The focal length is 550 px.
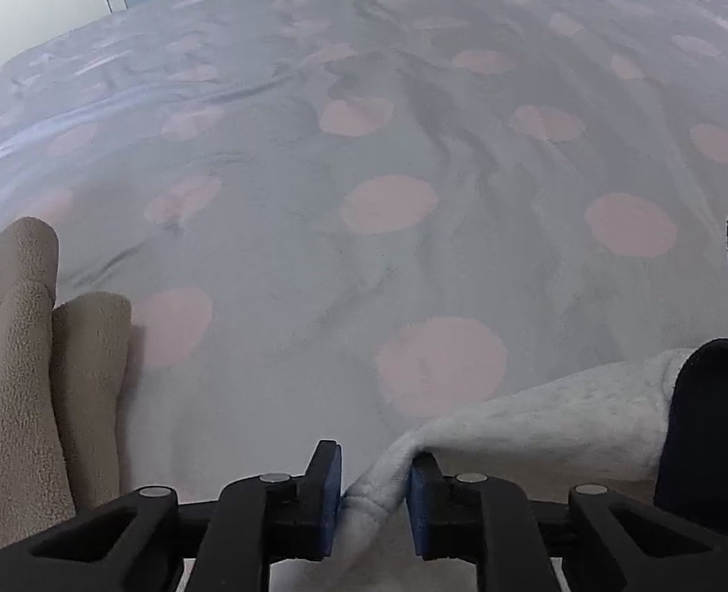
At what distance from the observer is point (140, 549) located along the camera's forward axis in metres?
0.069

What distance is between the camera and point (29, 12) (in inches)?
70.21

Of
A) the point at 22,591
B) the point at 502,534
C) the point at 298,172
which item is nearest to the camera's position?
the point at 22,591

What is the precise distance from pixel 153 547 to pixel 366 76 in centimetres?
34.2

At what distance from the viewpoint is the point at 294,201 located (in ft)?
0.859

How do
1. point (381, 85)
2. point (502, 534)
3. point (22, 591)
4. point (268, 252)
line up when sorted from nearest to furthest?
point (22, 591) < point (502, 534) < point (268, 252) < point (381, 85)

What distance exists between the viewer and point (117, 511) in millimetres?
82

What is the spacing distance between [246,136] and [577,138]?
19.2cm

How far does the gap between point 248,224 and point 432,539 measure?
0.192 metres

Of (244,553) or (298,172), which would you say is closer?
(244,553)

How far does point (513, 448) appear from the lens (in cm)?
13.0

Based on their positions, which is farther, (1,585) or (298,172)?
(298,172)

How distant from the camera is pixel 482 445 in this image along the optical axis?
0.427 feet

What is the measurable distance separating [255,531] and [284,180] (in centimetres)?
22.2

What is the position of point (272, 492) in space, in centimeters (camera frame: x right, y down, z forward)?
(-1.7, 3.6, 9.5)

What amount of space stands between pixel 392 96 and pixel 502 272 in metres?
0.172

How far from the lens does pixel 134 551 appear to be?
0.068 meters

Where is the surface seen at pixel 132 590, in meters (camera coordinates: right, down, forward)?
(-0.032, 0.039, 0.062)

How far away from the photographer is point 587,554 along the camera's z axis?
0.250 ft

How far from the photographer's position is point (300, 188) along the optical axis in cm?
26.9

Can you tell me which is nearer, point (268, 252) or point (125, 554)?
point (125, 554)

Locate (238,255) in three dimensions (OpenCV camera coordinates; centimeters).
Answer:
(-5.5, -1.8, 23.8)

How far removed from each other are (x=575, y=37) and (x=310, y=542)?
43.9cm
